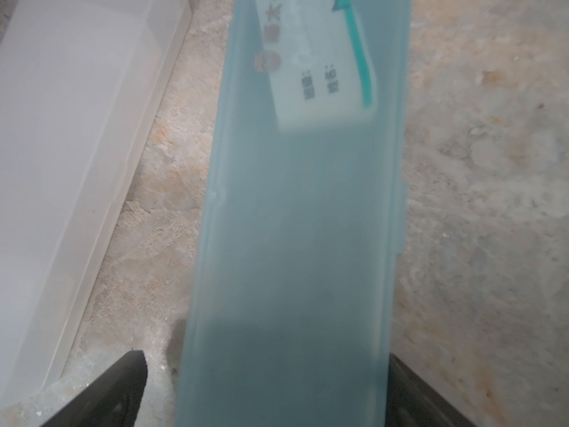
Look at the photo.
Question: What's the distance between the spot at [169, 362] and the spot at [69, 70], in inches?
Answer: 5.6 inches

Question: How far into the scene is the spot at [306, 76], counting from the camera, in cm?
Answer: 11.7 centimeters

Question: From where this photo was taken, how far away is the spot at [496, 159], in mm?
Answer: 116 millimeters

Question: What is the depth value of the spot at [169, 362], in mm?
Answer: 105 millimeters

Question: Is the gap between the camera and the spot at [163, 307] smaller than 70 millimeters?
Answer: nope

